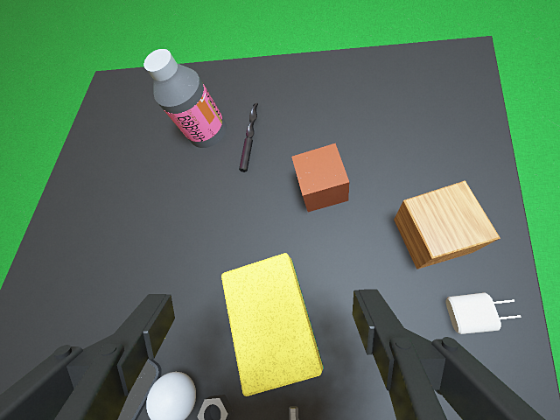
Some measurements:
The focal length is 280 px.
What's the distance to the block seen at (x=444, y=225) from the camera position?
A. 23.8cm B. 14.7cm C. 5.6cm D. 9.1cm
A

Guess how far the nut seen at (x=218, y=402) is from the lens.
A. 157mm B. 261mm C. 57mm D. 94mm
B

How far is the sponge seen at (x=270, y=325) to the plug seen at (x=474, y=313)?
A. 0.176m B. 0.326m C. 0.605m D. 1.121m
A

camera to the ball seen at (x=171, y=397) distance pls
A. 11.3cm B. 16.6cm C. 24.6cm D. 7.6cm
C

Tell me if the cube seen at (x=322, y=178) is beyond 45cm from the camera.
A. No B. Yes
A

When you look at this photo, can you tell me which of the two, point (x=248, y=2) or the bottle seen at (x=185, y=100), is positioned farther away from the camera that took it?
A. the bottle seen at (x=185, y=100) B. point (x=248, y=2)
B

